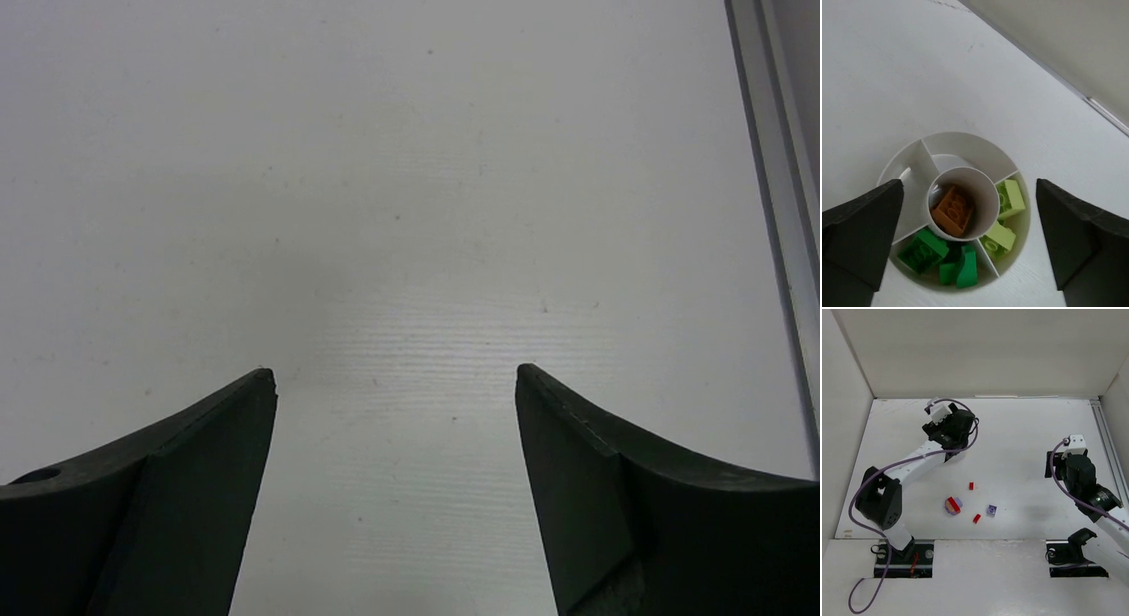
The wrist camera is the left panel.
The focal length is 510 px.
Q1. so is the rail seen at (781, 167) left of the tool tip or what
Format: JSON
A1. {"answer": false}

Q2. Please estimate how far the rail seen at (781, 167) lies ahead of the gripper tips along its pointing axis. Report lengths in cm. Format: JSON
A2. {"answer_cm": 27.2}

